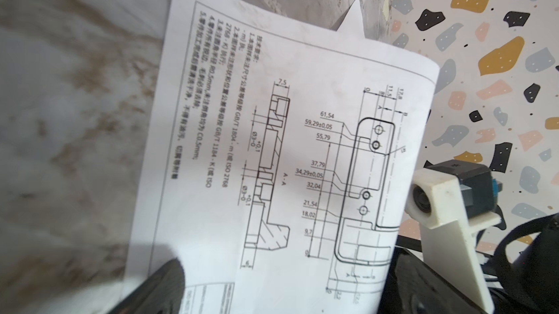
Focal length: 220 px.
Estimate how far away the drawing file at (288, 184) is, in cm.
10.0
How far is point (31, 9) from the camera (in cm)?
6.2
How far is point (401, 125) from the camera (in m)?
0.113
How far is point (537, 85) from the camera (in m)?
0.353
